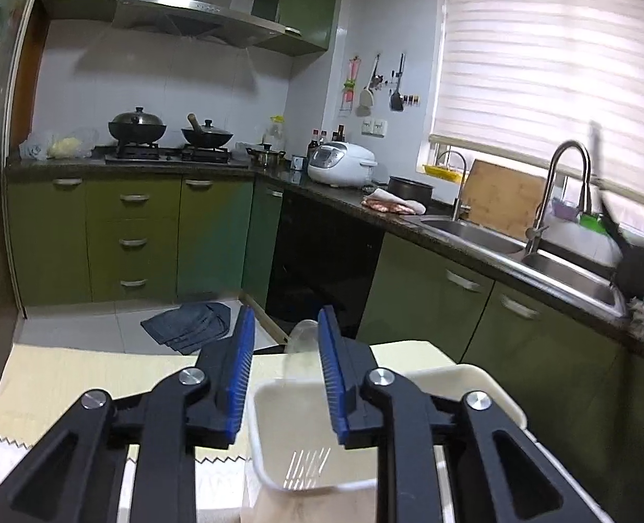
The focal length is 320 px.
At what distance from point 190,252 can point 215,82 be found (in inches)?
44.95

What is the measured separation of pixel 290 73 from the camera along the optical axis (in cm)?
208.8

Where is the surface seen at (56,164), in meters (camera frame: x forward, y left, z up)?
(1.000, 1.149, 0.409)

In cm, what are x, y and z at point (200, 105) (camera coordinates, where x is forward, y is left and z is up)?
(178.2, 76.2, 100.2)

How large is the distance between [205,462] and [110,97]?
6.467ft

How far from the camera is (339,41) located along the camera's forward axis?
172.8 cm

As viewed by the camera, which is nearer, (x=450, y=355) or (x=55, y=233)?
(x=450, y=355)

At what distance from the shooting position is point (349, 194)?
52.17 inches

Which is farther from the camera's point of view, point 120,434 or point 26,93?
point 26,93

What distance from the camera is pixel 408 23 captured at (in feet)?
4.589

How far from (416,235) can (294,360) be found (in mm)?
850

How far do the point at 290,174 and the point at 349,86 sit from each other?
71.8 centimetres

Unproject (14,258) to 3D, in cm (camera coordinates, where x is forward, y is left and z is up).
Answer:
(98.8, 142.1, -2.0)

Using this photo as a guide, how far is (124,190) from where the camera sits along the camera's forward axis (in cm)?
123.8

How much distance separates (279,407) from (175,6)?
172.5 centimetres

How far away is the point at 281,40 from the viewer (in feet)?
5.474

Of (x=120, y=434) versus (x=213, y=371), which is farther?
(x=213, y=371)

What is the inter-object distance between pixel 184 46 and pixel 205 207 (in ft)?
3.612

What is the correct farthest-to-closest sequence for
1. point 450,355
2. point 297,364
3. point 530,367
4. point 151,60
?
point 151,60
point 450,355
point 530,367
point 297,364

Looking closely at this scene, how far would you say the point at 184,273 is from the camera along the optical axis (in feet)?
5.317

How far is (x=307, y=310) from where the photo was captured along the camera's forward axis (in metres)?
1.398

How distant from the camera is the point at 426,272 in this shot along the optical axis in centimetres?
92.1

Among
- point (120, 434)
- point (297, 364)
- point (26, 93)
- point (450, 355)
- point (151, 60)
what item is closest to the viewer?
point (120, 434)
